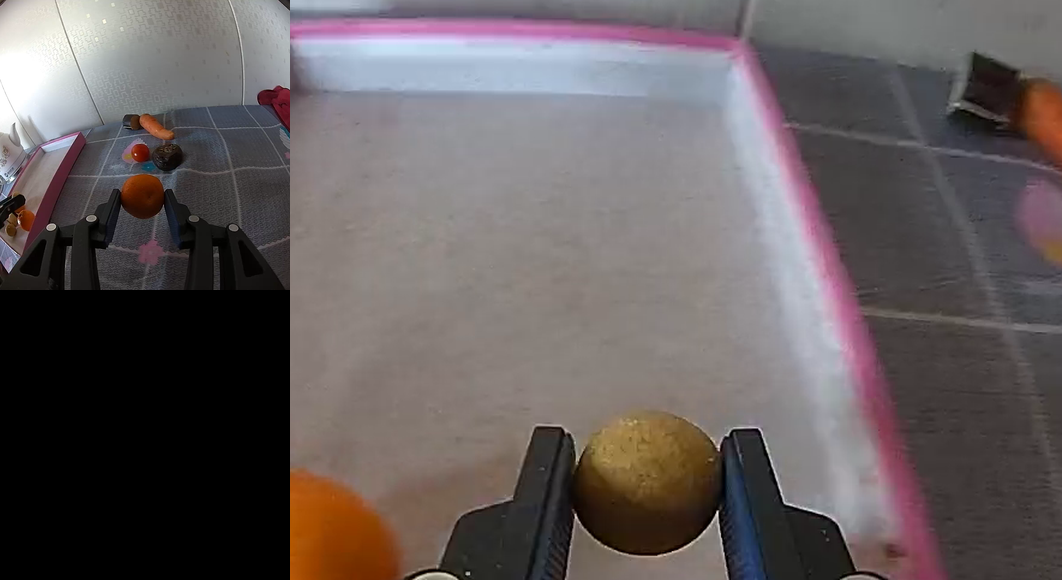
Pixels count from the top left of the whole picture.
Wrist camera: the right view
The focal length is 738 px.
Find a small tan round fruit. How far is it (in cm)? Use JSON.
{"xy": [645, 483], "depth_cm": 10.3}
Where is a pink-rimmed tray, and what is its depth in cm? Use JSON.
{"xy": [517, 43], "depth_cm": 27.3}
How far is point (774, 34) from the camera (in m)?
0.36
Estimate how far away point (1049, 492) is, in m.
0.18
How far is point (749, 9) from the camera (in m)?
0.35
